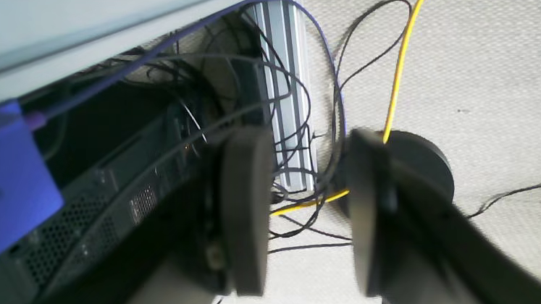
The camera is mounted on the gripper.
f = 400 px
Camera-to-spot at pixel (x=426, y=25) range? Answer in cm. -> approx. 50.9 centimetres
Camera-to-spot at pixel (x=285, y=110) range? Answer in cm. -> approx. 59.6 centimetres
Camera-to-spot at pixel (x=277, y=2) range? Answer in cm. -> approx. 53.5 centimetres
Camera-to-spot at pixel (x=279, y=113) range? Answer in cm. -> approx. 59.9 centimetres
Camera-to-spot at pixel (x=429, y=89) range? Answer in cm. -> approx. 54.4 centimetres
Camera-to-spot at pixel (x=143, y=121) range? Answer in cm. -> approx. 48.8 centimetres
I want to know how far the spot at pixel (x=529, y=148) is from the camera. Answer in cm. -> approx. 54.0 centimetres
